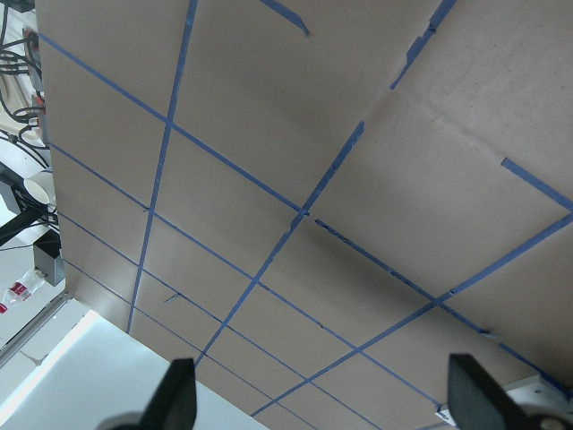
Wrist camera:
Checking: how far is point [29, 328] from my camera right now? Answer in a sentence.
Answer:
Point [29, 328] sits about 1217 mm away.
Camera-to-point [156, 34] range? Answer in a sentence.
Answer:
That's 520 mm.
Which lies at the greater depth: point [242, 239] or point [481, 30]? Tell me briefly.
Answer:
point [242, 239]
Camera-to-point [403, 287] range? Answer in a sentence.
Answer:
Its depth is about 635 mm.
